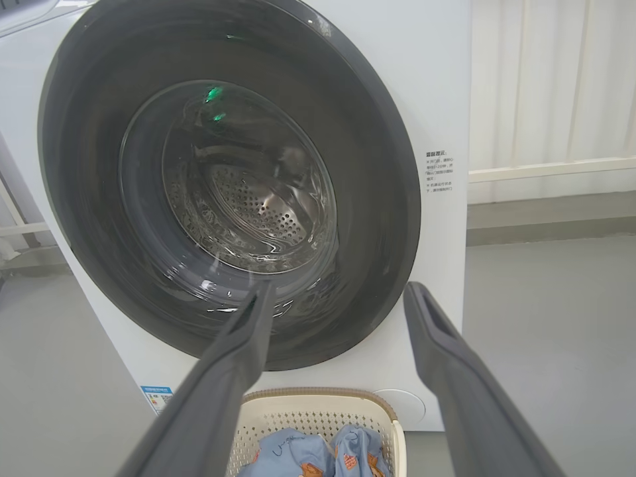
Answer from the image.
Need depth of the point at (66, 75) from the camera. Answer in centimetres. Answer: 37.0 cm
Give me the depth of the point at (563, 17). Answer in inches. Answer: 40.1 in
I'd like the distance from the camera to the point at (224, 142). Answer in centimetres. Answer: 43.3 cm
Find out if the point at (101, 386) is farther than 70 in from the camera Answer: no
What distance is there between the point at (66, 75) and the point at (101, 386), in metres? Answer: 0.784 m
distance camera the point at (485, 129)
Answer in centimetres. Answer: 119.7 cm
